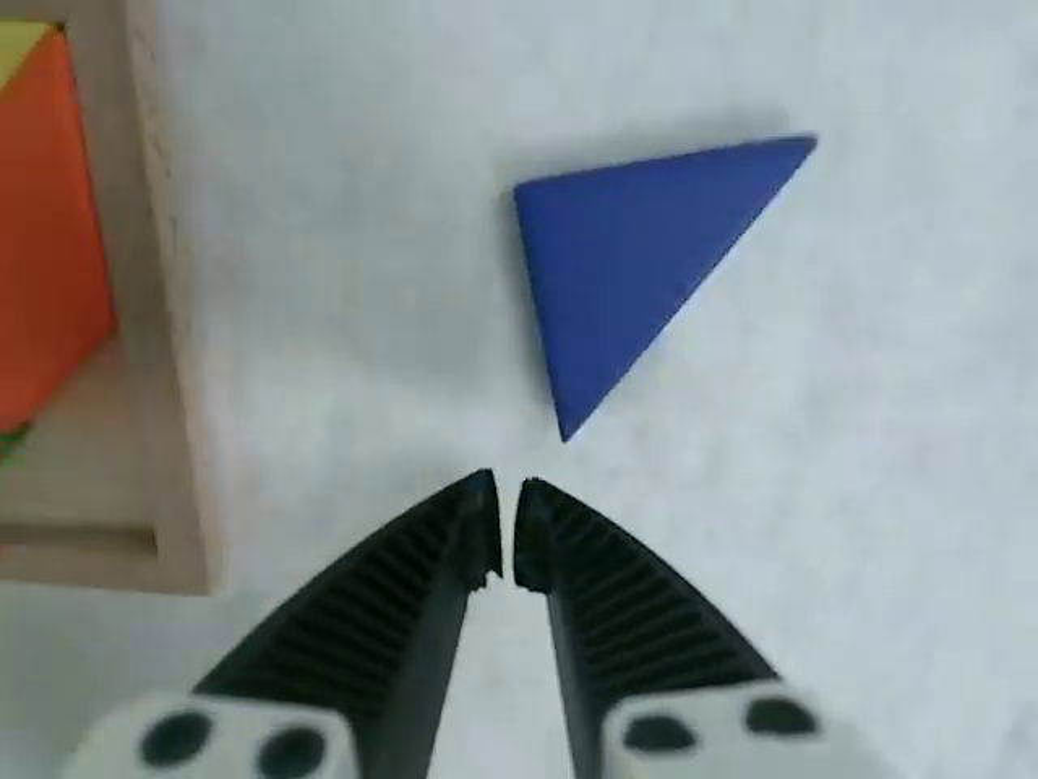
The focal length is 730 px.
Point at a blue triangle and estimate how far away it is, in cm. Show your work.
Pixel: (621, 239)
Edges: (556, 177), (692, 291)
Size in the image = √((692 − 556)² + (291 − 177)²) = 177 px
Real size ≈ 3.2 cm
Distance = focal length × real size / size in the image = 730 × 3.2 / 177 = 13.2 cm
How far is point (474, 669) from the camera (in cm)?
17.5
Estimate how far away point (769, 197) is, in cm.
12.5
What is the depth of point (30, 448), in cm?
15.3
